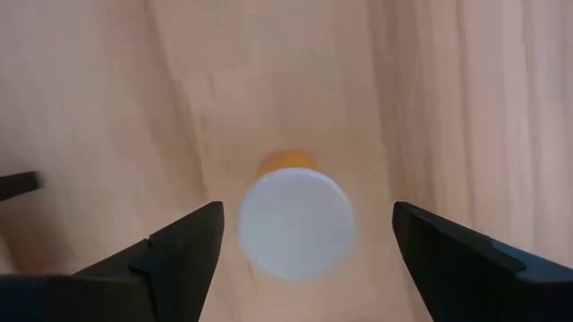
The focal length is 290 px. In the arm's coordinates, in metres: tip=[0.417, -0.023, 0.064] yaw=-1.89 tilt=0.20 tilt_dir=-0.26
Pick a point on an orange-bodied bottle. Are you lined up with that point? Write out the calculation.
Orange-bodied bottle: at (295, 219)
Going straight down, the gripper lands at: (312, 212)
Error right in the image ≈ -0.007 m
Error up in the image ≈ -0.002 m
Image right, in the arm's axes = (cos(yaw), sin(yaw)) = (cos(-1.89), sin(-1.89)) = (-0.314, -0.949)
Image up, in the arm's axes = (-sin(yaw), cos(yaw)) = (0.949, -0.314)
Move = error right · image right + error up · image up = -0.007 · (-0.314, -0.949) + (-0.002) · (0.949, -0.314) = (0.000, 0.007) m
Goal = tip + move = (0.417, -0.023) + (0.000, 0.007) = (0.417, -0.016) m
Length of the move = √(0.000² + 0.007²) = 0.007 m
Lined up (within 0.02 m)? 0.007 < 0.02, so yes
